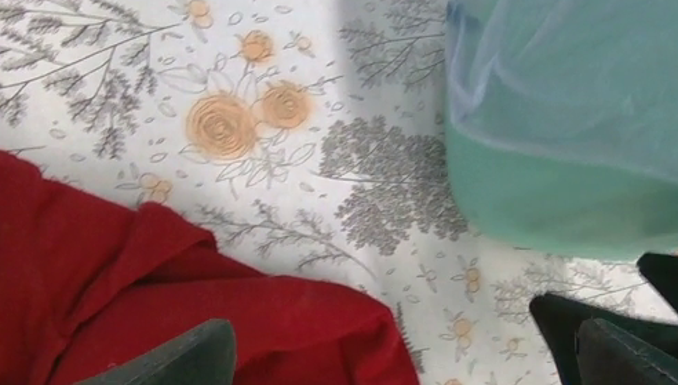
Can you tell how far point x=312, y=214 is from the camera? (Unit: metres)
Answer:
0.370
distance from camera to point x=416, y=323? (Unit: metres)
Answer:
0.378
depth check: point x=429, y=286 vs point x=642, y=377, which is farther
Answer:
point x=429, y=286
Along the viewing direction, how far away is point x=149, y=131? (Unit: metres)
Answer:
0.350
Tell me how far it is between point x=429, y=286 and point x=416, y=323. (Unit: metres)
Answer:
0.026
